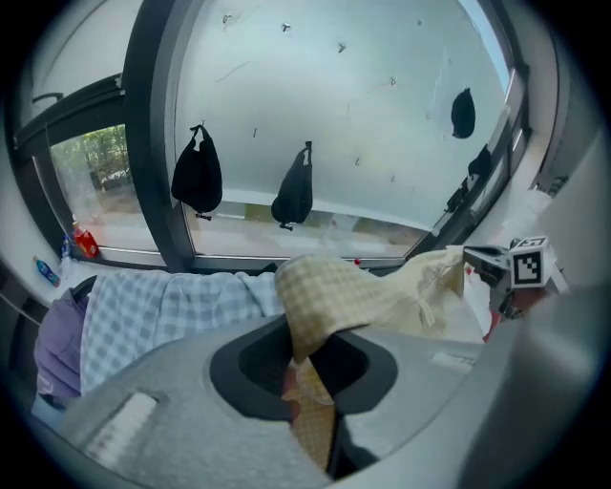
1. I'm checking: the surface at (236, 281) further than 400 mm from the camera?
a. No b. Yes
a. No
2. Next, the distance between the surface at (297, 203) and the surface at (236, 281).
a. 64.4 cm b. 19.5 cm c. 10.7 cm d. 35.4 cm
d. 35.4 cm
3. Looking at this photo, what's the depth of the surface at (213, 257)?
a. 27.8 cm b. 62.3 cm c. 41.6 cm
b. 62.3 cm
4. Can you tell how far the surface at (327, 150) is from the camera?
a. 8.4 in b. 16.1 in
b. 16.1 in
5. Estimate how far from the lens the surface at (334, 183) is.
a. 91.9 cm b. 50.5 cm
b. 50.5 cm
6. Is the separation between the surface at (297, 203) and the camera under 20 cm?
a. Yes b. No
b. No
